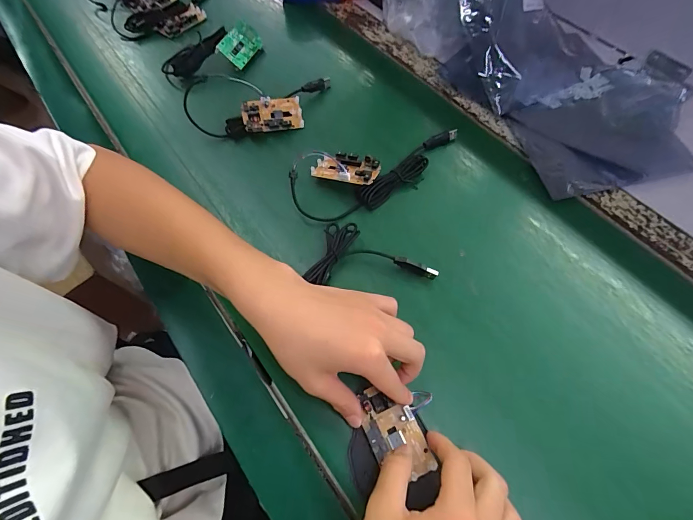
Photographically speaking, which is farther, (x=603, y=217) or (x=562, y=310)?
(x=603, y=217)

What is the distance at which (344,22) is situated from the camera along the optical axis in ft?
2.017

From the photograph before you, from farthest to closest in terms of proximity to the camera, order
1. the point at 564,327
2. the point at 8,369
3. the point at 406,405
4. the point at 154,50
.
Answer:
the point at 154,50 → the point at 564,327 → the point at 406,405 → the point at 8,369

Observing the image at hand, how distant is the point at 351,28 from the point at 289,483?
66.7 cm

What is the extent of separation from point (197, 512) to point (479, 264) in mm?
399

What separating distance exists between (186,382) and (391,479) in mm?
305

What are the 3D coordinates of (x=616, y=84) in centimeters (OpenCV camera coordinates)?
(40.2, -26.2, 52.4)

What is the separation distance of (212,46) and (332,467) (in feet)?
1.927

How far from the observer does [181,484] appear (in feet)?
1.264

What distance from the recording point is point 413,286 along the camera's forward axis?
1.242 feet

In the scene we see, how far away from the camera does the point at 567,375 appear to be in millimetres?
346

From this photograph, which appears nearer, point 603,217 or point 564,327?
point 564,327

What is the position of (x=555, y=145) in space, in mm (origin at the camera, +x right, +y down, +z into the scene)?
(274, -150, 463)

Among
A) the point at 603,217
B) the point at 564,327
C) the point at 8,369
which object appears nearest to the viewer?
the point at 8,369

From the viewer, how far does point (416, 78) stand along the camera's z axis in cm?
54.3

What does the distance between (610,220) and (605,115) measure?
0.633 ft

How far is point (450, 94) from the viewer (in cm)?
51.6

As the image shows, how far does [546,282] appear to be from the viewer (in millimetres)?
382

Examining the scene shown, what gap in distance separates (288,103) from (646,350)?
1.659 ft

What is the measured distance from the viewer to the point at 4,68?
87.4cm

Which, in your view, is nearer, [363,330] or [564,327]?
[363,330]

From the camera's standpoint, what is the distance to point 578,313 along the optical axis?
366mm

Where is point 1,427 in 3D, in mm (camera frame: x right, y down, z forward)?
(-199, 96, 208)
